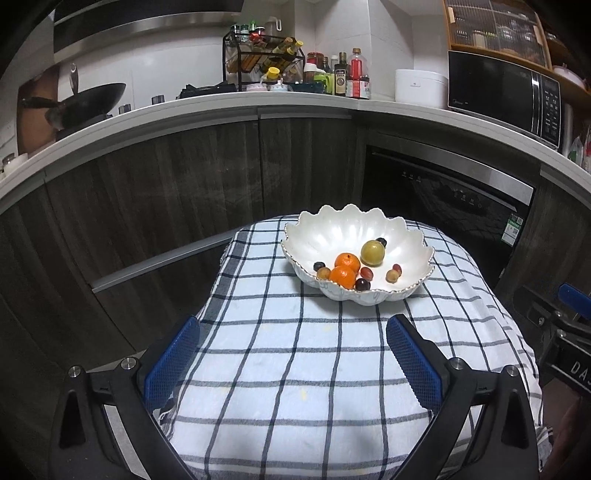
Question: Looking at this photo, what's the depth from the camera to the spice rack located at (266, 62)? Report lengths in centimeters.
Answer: 76.7cm

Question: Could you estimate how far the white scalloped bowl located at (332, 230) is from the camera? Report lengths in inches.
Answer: 19.7in

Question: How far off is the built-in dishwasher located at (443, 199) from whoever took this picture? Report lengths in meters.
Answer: 0.560m

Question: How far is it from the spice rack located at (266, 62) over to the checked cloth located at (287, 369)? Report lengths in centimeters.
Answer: 114.0cm

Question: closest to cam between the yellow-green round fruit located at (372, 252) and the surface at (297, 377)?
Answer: the surface at (297, 377)

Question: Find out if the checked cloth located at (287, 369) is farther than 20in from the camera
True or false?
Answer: false

